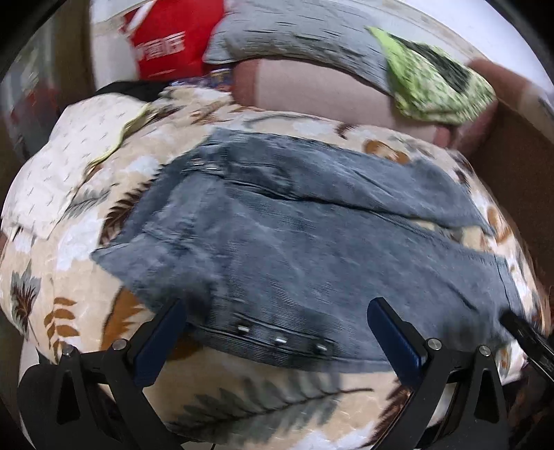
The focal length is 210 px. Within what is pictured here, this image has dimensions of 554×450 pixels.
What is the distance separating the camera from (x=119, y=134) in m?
0.341

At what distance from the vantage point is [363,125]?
1.788 feet

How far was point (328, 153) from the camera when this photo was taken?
13.83 inches

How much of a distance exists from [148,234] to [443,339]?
0.344 metres

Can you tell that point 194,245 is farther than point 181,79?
No

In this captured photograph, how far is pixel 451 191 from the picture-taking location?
0.269 metres

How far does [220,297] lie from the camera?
0.160 m

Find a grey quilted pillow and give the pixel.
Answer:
(294, 38)

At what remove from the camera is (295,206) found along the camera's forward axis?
0.845 feet

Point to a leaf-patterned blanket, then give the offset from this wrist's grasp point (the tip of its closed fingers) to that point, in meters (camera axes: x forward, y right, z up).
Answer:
[260,408], offset (-0.004, -0.012, -0.100)

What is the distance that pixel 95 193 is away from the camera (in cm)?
24.9

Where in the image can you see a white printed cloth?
(62, 173)

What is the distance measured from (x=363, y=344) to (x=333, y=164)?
239mm

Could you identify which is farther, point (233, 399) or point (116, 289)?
point (116, 289)

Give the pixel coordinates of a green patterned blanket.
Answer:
[436, 83]

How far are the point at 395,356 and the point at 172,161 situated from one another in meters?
0.376

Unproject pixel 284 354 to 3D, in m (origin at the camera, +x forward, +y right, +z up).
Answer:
(0.147, 0.007, -0.091)

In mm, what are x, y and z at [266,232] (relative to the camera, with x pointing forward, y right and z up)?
(211, -9, 5)

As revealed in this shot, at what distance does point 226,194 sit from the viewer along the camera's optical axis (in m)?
0.239

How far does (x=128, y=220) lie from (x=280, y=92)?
1.841 ft

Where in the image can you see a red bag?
(166, 45)
